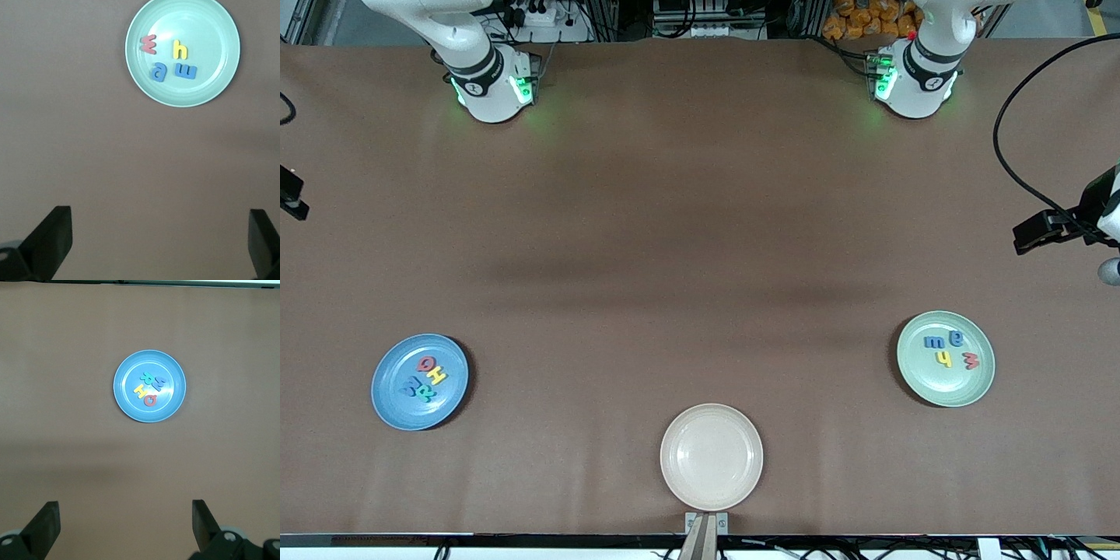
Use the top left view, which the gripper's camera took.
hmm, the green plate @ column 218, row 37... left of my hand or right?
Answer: Right.
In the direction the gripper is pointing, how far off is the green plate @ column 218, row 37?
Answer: About 38.4 cm.
